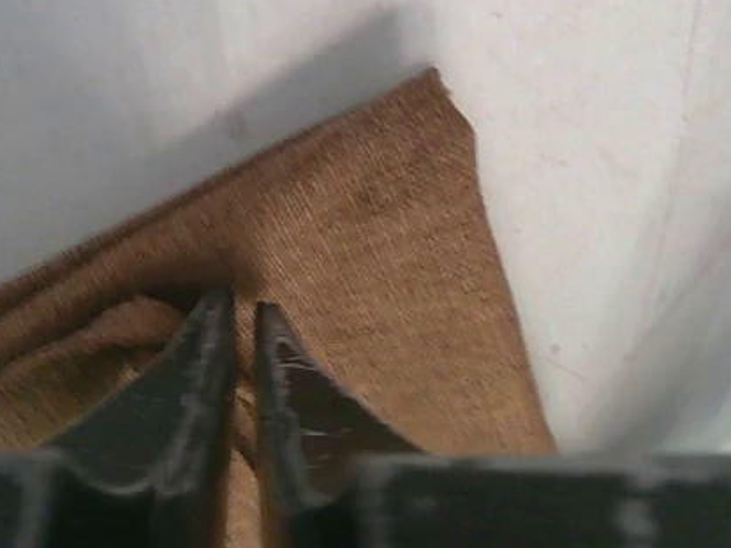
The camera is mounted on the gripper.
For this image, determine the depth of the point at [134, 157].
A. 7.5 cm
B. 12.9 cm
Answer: B
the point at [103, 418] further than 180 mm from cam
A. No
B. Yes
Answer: A
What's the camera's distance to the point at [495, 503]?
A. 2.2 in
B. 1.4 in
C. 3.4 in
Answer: B
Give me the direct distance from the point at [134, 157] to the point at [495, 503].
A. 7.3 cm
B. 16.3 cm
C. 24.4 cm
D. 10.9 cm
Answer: D
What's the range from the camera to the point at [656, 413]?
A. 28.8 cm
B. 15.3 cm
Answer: A
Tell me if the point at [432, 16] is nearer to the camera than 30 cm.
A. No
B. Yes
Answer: B
